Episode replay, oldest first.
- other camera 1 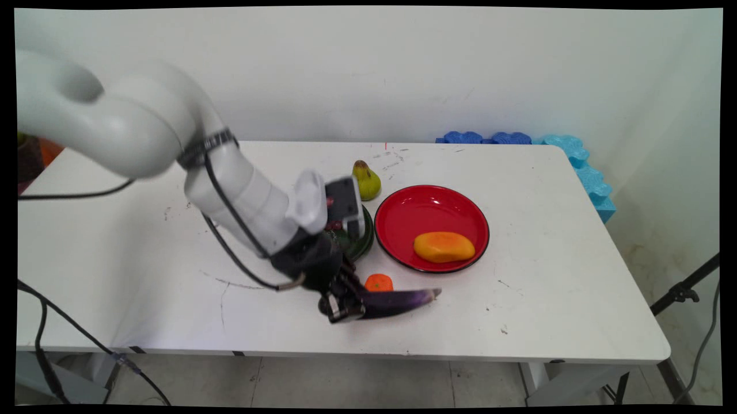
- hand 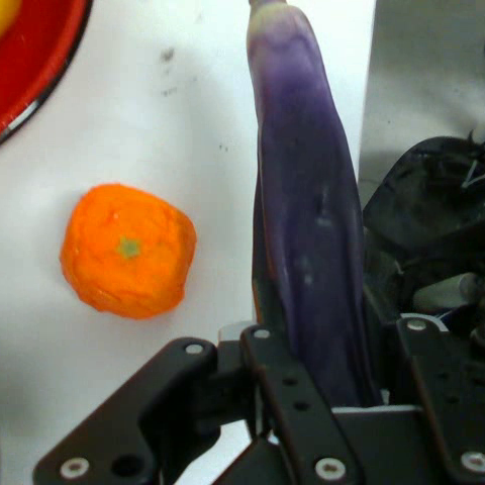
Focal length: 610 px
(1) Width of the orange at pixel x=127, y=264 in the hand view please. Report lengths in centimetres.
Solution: Around 5.6 centimetres
